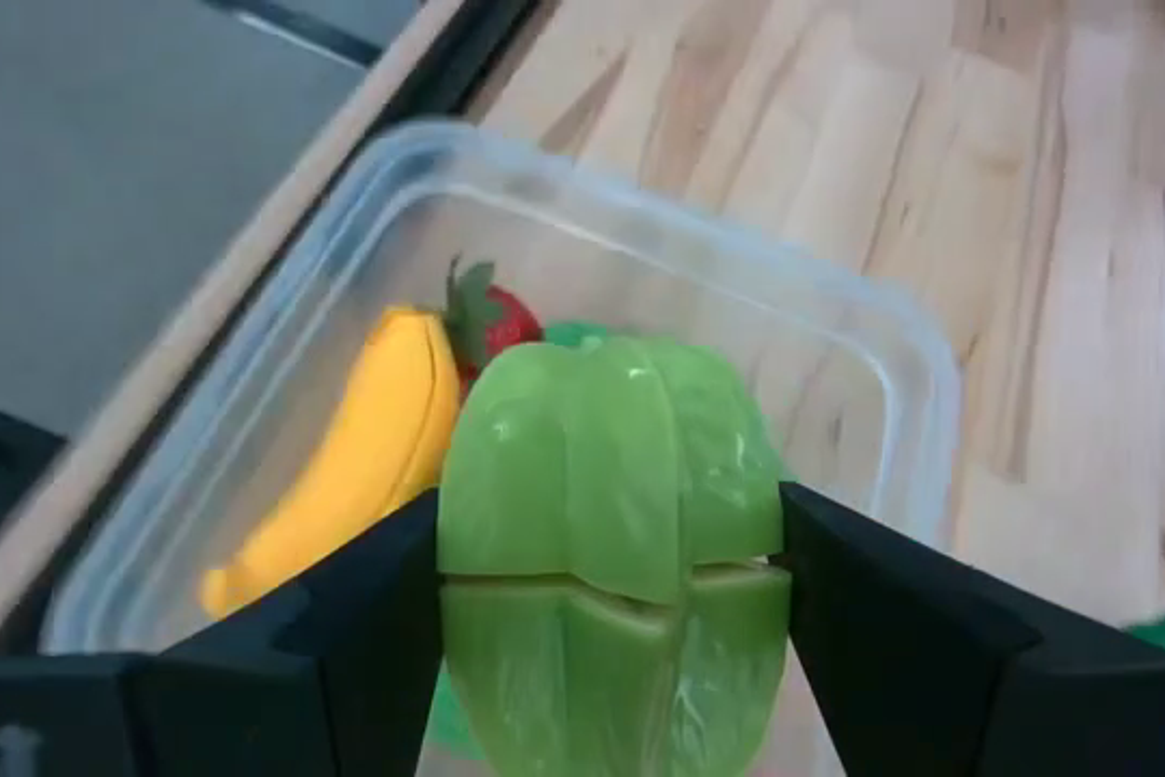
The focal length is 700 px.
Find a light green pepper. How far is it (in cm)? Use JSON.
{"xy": [615, 549], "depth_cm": 8.4}
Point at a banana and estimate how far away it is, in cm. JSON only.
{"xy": [344, 467], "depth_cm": 18.8}
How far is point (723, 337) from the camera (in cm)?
25.9
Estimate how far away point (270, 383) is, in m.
0.177
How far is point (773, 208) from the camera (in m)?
0.287
